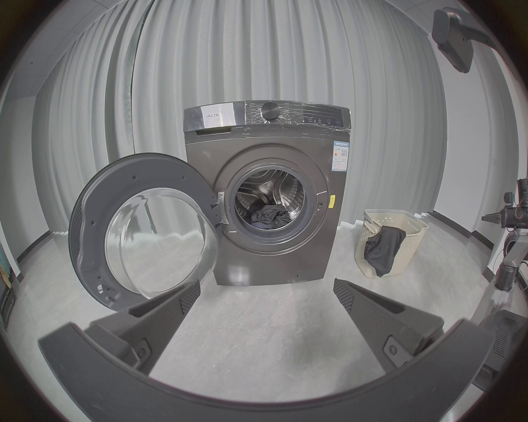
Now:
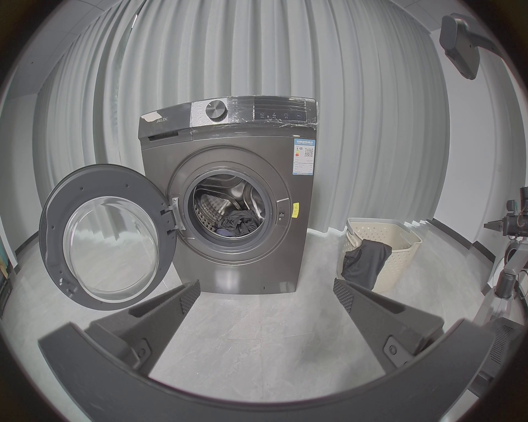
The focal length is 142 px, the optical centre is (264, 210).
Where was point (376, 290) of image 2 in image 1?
[391, 274]
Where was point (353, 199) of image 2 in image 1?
[362, 194]
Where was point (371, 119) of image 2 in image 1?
[378, 120]
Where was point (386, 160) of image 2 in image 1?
[391, 158]
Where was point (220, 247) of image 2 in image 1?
[260, 239]
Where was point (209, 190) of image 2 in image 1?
[242, 187]
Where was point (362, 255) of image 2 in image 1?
[382, 239]
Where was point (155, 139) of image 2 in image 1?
[204, 134]
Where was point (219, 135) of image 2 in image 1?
[270, 134]
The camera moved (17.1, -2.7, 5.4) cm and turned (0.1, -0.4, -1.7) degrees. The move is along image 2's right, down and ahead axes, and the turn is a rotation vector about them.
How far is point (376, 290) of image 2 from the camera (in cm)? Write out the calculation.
Same point in image 1: (391, 274)
Lens distortion: too large to triangulate
Estimated depth ≈ 60.3 cm
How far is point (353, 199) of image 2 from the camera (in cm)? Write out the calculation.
Same point in image 1: (362, 194)
Lens distortion: too large to triangulate
Estimated depth ≈ 115.7 cm
